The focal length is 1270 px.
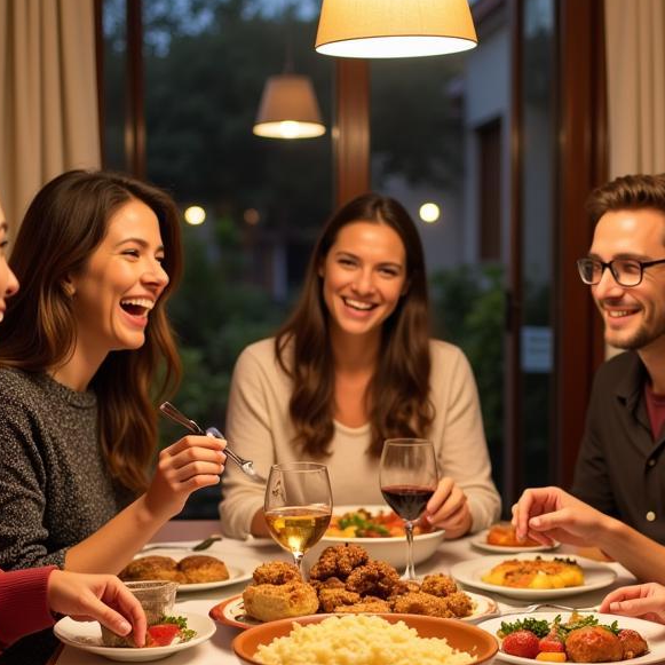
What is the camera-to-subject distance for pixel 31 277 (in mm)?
2642

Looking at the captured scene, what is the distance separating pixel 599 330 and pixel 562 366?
186 mm

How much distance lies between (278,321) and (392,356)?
2.44 metres

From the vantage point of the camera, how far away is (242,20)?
548cm

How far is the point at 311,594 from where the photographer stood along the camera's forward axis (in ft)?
6.02

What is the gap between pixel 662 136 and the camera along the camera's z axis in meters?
4.37

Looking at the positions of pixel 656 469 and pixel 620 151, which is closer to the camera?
pixel 656 469

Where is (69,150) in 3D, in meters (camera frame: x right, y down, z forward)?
(-0.90, -0.62, 4.44)

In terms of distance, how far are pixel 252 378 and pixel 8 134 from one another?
1539 mm

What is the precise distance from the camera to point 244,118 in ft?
18.2

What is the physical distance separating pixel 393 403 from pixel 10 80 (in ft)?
6.36

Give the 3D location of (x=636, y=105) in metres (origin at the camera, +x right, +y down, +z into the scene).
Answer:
(1.05, -0.78, 4.40)

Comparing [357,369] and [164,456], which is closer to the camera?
[164,456]

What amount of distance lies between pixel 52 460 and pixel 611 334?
1436mm

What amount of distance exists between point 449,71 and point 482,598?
429 centimetres

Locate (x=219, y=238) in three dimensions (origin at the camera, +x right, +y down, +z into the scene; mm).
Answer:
(-510, -420, 5786)

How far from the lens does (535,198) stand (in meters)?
4.81

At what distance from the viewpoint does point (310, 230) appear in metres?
5.69

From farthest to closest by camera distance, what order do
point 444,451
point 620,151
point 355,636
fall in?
point 620,151, point 444,451, point 355,636

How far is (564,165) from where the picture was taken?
15.1 feet

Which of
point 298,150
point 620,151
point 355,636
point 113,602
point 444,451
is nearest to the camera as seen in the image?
point 355,636

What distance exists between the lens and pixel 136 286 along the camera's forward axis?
2711mm
